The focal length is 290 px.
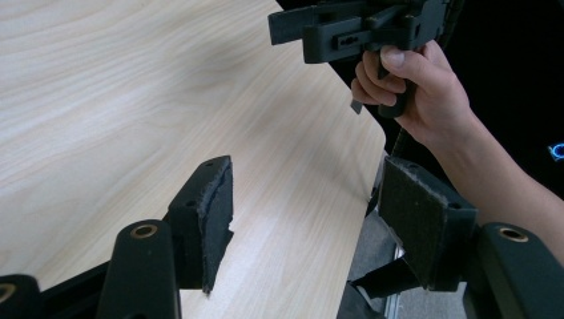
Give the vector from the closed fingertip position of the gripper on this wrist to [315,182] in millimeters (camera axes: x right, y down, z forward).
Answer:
(30, 20, 229)

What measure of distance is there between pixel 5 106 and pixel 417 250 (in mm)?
246

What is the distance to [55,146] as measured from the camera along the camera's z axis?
0.629 feet

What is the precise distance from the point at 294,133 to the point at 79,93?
8.61 inches

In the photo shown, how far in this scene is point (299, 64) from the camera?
1.397 ft

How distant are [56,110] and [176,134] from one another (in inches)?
3.33

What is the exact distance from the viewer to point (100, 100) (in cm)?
22.3

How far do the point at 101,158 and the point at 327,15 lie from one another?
0.21 m

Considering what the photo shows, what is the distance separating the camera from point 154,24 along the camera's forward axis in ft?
0.94

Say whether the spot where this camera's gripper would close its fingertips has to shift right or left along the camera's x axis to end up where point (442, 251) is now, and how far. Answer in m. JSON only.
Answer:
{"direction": "right", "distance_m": 0.029}

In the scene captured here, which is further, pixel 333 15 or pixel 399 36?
pixel 333 15

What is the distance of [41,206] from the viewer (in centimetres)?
17.5

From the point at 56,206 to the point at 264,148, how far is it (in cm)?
18.5

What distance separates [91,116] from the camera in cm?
21.4

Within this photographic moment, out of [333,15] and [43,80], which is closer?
[43,80]

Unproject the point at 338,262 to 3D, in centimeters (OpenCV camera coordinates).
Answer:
(6.1, 11.1, 31.2)

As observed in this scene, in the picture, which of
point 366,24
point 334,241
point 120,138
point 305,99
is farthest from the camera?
point 305,99

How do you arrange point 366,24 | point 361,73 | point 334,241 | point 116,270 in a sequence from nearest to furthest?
1. point 116,270
2. point 366,24
3. point 361,73
4. point 334,241

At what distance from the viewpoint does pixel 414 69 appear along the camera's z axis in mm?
222

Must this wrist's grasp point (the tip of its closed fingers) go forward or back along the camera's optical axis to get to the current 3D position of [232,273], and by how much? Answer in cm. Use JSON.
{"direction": "forward", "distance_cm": 11.9}

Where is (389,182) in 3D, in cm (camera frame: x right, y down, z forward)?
(3.4, 0.7, 9.3)

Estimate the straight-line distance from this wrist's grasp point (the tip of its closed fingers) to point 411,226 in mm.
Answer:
44

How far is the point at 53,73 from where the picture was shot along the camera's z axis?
0.21m

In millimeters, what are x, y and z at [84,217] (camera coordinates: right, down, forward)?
(-129, 38, 186)

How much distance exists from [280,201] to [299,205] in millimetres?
27

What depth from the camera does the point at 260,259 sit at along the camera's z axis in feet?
0.83

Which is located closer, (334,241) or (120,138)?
(120,138)
